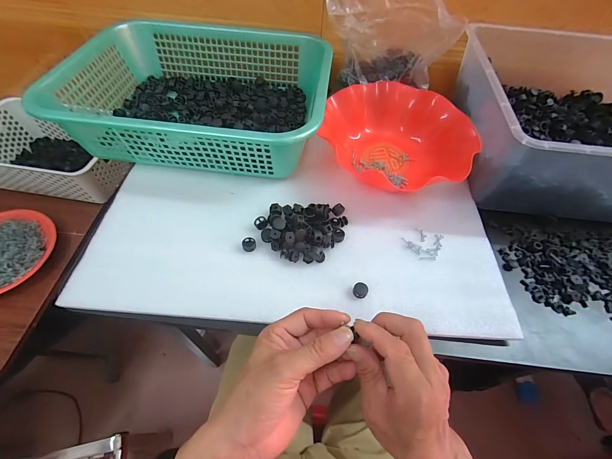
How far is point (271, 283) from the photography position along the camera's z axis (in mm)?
360

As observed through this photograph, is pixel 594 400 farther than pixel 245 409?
Yes

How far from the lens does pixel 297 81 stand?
0.567m

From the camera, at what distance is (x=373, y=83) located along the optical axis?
19.41 inches

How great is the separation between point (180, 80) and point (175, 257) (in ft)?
1.276

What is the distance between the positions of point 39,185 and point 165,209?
0.450 m

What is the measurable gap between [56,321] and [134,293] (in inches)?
25.09

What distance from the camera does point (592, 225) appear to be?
1.447 feet

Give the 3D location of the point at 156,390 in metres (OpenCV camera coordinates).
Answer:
(-0.492, 0.528, 0.975)

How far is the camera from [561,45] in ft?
1.787

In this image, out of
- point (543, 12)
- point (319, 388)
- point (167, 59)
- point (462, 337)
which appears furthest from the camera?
point (167, 59)

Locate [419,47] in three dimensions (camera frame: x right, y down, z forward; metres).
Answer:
(0.194, -0.313, 0.509)

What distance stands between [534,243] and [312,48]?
1.530 ft

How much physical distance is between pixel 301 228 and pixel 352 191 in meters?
0.105

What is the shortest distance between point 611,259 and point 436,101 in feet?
1.088

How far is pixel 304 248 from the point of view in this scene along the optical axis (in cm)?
37.2

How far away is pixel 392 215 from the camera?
421mm

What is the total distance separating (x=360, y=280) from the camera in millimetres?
367

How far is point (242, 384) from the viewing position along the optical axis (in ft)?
0.775

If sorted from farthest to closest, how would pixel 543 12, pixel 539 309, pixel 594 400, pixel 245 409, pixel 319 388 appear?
pixel 594 400 → pixel 543 12 → pixel 539 309 → pixel 319 388 → pixel 245 409

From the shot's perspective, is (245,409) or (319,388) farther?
(319,388)

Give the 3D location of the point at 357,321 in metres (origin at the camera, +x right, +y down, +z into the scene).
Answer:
(0.045, 0.080, 0.259)

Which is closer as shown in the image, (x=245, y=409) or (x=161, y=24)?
(x=245, y=409)
